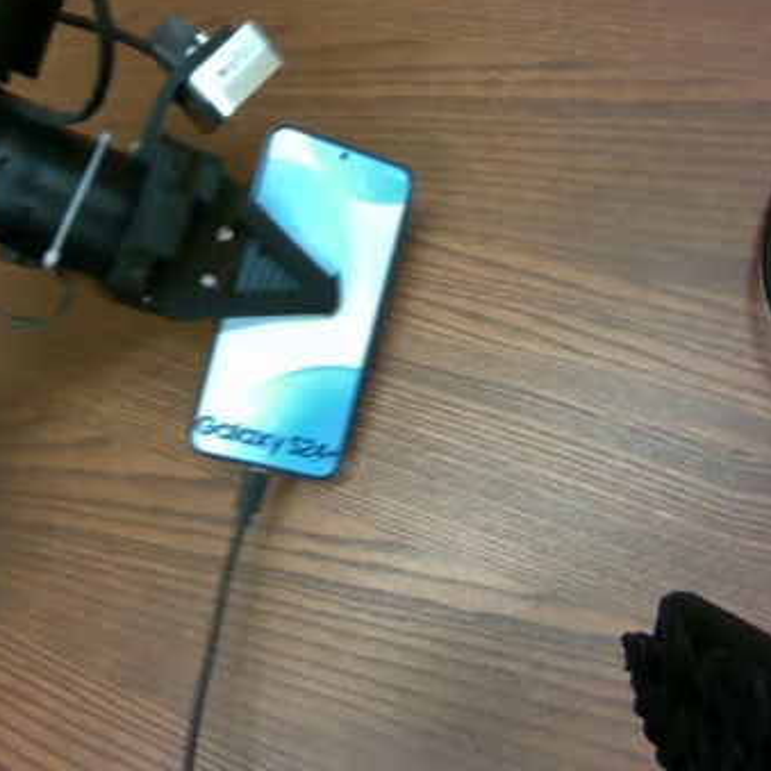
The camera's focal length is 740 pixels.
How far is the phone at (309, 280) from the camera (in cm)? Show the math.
Physical span ≈ 16.3 cm
Edge pixels: (262, 465), (344, 146)
Apparent span = sqrt((344 - 262)^2 + (465 - 146)^2) = 329 px
Distance = focal length * physical span / apparent span = 740 * 16.3 / 329 = 36.7 cm
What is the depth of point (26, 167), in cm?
28.1
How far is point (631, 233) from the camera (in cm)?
37.9
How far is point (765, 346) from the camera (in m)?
0.35
